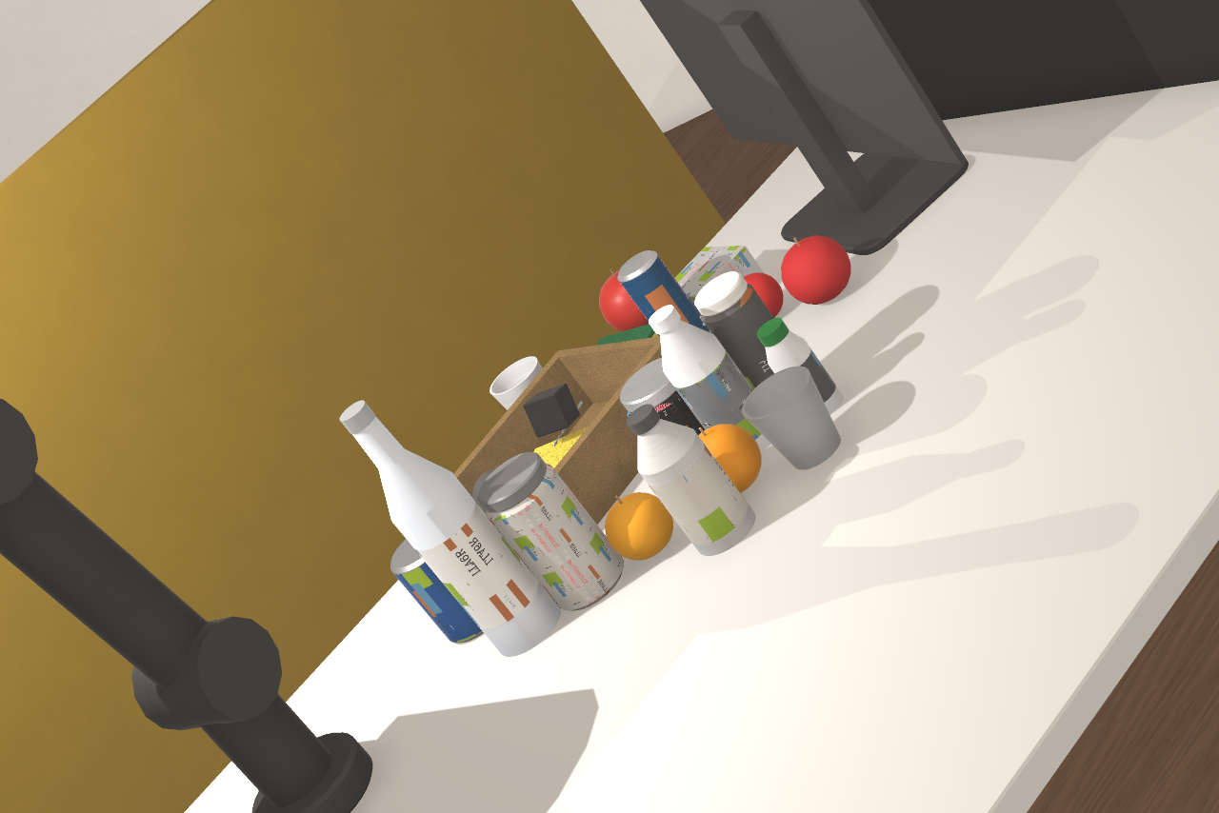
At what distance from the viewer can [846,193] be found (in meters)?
2.462

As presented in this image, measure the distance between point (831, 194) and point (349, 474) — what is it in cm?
72.6

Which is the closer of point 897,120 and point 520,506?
point 520,506

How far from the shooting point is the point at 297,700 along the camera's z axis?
92.91 inches

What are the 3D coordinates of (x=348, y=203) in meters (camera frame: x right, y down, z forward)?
(-0.335, -0.261, 2.746)

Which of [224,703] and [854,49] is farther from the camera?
[854,49]

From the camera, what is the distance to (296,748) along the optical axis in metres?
2.085

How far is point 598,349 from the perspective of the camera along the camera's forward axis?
7.984 feet

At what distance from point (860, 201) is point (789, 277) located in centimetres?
18.0

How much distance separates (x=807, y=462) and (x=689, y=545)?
0.471 ft

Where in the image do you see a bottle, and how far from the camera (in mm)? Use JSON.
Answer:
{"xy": [703, 373], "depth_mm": 2137}

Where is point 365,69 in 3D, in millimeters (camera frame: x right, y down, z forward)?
(-315, -435, 2758)

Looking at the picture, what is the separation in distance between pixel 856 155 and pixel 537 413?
573 millimetres

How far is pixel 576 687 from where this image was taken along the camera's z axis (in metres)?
2.026

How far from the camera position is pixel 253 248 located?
2672 millimetres

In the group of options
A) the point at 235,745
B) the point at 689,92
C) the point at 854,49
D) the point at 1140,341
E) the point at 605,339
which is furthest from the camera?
the point at 689,92

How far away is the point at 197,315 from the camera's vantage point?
2630mm

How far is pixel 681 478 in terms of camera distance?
2026 millimetres
